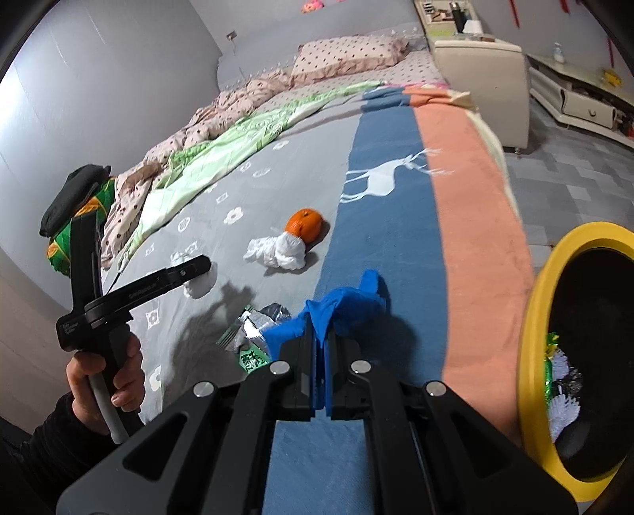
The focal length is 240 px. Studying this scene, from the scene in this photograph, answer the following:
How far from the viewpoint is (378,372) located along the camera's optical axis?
0.075 metres

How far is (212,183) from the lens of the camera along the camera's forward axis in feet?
2.044

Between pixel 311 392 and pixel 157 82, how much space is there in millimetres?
2465

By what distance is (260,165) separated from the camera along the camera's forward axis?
0.563 metres

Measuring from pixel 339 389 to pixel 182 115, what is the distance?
2.418 m

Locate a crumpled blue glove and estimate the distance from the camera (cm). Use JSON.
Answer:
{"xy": [341, 308], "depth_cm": 12.3}

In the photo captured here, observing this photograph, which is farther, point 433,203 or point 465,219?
point 433,203

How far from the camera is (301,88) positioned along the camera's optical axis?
1259 mm

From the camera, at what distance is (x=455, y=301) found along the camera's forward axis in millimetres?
181

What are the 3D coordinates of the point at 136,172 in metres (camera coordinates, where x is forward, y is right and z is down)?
(0.872, -0.866, -0.408)

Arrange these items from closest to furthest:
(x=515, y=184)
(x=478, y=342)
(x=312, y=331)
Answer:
(x=312, y=331) → (x=478, y=342) → (x=515, y=184)

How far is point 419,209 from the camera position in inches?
10.20

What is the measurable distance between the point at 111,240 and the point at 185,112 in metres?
1.638

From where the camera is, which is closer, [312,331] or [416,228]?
[312,331]

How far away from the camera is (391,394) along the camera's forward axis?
0.064 metres

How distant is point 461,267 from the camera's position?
0.199m

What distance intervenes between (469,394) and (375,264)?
153 millimetres

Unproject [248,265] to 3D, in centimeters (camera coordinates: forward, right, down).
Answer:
(33.5, -9.9, 1.1)
